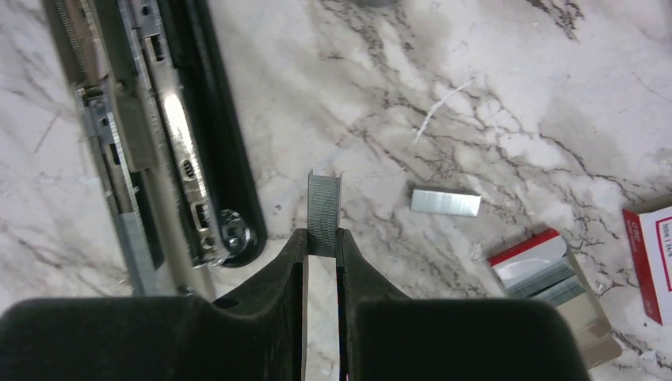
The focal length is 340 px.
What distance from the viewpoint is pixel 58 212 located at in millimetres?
209

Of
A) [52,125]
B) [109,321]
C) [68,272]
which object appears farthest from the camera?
[68,272]

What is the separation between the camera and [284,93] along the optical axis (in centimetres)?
17.9

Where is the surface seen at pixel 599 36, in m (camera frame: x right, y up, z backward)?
(0.124, 0.073, -0.161)

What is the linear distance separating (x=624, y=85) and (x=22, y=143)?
1.070 feet

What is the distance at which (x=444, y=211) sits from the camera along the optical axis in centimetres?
18.1

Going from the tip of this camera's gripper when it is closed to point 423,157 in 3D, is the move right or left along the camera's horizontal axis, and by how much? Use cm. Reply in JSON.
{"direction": "right", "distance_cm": 5.0}

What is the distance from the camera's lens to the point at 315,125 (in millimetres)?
182

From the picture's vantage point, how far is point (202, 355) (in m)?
0.038

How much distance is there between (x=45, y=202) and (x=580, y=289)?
1.042ft

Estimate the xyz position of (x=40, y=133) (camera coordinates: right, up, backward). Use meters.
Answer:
(-0.172, 0.034, -0.196)

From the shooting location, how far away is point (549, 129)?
0.173 meters

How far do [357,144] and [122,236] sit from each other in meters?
0.130

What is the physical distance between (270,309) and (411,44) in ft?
0.486

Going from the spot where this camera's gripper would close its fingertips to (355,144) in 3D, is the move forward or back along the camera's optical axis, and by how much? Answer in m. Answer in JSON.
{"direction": "forward", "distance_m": 0.034}

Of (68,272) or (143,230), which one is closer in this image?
(143,230)

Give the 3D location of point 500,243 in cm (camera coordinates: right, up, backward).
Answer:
(9.1, -2.8, -19.1)

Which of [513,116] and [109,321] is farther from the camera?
[513,116]

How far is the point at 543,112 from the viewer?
0.562 ft

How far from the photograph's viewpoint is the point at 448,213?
181mm

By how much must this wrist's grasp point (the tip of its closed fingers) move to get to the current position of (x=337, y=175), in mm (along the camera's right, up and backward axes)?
(5, 28, -39)

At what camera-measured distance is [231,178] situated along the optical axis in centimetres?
18.0

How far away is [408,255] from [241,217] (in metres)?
0.096

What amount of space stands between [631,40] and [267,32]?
0.174 metres

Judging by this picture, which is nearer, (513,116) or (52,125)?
(513,116)

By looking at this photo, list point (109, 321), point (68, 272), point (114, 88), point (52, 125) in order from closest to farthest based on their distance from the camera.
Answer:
point (109, 321) → point (114, 88) → point (52, 125) → point (68, 272)

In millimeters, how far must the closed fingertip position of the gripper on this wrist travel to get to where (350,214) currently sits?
47
